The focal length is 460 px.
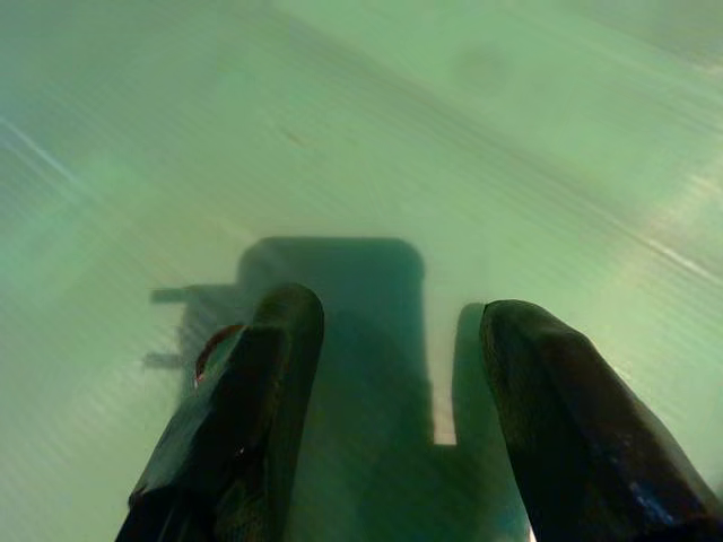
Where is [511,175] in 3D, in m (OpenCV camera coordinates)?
(0.040, -0.029, 0.123)

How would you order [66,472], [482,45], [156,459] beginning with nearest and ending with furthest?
[156,459] → [66,472] → [482,45]

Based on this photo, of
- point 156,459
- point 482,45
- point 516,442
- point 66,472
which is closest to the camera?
point 156,459

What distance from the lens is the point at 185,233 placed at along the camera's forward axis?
129 millimetres

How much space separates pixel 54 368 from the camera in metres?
0.12

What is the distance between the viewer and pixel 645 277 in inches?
4.49

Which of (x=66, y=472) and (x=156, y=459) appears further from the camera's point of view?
(x=66, y=472)

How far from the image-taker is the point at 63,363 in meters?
0.12

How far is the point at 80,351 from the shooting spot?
0.12 m

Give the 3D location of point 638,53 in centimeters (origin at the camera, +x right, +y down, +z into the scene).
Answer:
(8.1, -6.8, 13.2)

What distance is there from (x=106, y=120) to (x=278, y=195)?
65 mm

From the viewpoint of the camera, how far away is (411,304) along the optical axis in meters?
0.12

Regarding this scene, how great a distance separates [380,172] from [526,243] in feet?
0.15

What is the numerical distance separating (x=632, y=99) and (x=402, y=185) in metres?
0.07

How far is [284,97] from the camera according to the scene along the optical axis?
13.7 cm

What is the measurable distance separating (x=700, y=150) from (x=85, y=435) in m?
0.18

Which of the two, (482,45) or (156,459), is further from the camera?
(482,45)

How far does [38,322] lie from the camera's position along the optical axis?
0.12 metres

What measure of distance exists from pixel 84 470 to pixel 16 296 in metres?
0.06

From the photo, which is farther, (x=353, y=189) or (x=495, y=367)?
(x=353, y=189)

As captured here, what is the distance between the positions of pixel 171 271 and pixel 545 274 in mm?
101

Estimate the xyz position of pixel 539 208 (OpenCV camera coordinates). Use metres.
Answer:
(0.046, -0.019, 0.120)

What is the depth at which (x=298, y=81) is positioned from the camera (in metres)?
0.14
